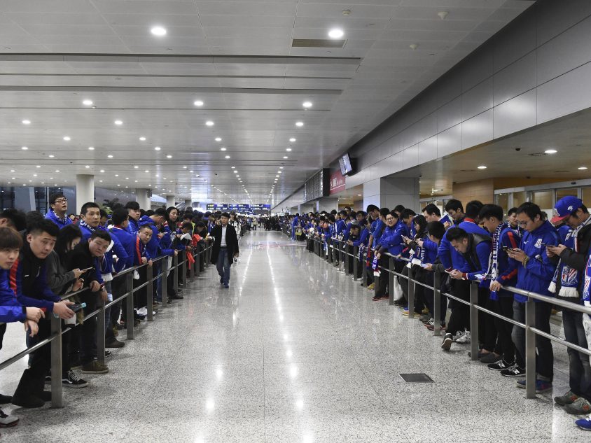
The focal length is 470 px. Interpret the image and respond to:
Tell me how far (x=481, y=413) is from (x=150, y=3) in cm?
613

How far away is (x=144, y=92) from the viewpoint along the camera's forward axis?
1051 cm

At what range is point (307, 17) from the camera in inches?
265

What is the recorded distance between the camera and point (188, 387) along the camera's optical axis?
4.29 meters

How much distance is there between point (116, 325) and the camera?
635 centimetres

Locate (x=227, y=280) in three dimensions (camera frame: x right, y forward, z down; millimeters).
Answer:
(-1553, 10697, 1349)

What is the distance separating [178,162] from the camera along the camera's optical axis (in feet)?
78.4

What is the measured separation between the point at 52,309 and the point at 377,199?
13.8 m

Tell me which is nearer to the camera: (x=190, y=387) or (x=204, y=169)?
(x=190, y=387)

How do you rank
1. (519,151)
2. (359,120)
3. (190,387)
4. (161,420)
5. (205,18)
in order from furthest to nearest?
1. (359,120)
2. (519,151)
3. (205,18)
4. (190,387)
5. (161,420)

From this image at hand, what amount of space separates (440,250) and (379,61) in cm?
456

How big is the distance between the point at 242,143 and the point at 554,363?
14.5m

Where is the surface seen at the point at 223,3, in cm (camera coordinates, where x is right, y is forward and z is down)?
(-96, 624, -292)

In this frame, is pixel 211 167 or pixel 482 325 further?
pixel 211 167

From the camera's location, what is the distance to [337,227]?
1523cm

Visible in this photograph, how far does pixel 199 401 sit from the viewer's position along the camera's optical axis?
13.0ft

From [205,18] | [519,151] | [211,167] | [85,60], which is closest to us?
[205,18]

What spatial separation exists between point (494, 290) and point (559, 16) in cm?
405

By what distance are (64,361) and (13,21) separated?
529cm

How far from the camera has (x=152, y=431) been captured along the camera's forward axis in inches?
133

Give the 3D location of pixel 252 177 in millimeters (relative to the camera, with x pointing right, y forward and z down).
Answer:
(-3049, 32976, -3121)

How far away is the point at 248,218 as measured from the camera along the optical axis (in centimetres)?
6819

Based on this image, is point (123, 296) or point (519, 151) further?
point (519, 151)
